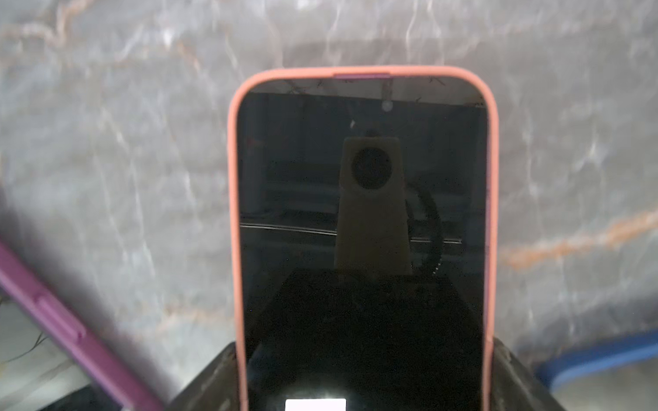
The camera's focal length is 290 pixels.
If you measured straight from the spot at pixel [38, 222] to the spot at pixel [27, 199] with a ruler, what would you get?
=> 0.3 inches
What's the distance between the spot at pixel [204, 336] and the spot at pixel [163, 18]?
A. 1.3 inches
B. 3.7 inches
C. 2.2 inches
=> B
What's the camera's distance to the spot at pixel [204, 336]?
A. 6.6 inches
B. 2.5 inches
C. 1.6 inches
D. 4.1 inches
=> D
Please report the distance between the lens and the spot at pixel [613, 68].
A. 6.4 inches
B. 27.5 inches
C. 3.1 inches
D. 13.3 inches
=> C
What's the range from the camera to the spot at pixel [206, 269]?
A. 4.0 inches
B. 2.4 inches
=> A
Let me know whether the spot at pixel [38, 222] is farther from the camera than 5.6 inches.
A. No
B. Yes
=> A
